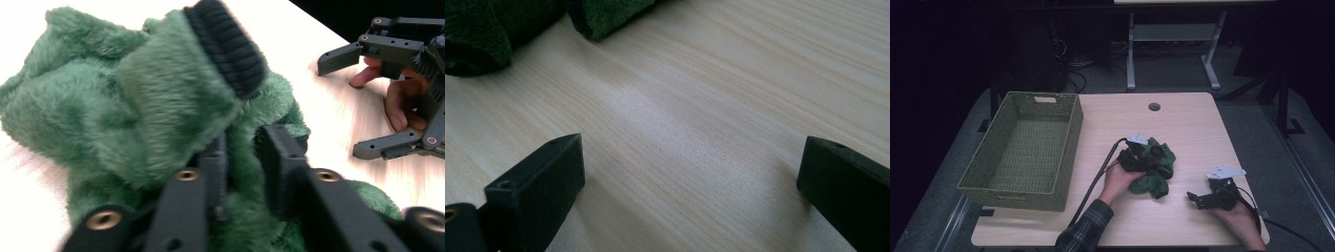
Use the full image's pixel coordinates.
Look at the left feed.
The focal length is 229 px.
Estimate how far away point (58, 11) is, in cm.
8.7
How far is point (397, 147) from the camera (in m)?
0.17
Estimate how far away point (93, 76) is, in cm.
8.7
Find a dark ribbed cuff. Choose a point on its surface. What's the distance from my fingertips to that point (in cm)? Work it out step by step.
Where the fingertips would meet: pixel (241, 141), depth ~ 11.4 cm
Dark ribbed cuff: pixel (226, 44), depth ~ 7.6 cm
Ahead = object depth - fingertip depth = 7.6 - 11.4 = -3.8 cm
Right of the fingertips ~ -0.8 cm
Down from the fingertips ~ -3.4 cm
Total distance = sqrt(ahead**2 + right**2 + down**2) = sqrt((-3.8)**2 + (-0.8)**2 + (-3.4)**2) = 5.2 cm
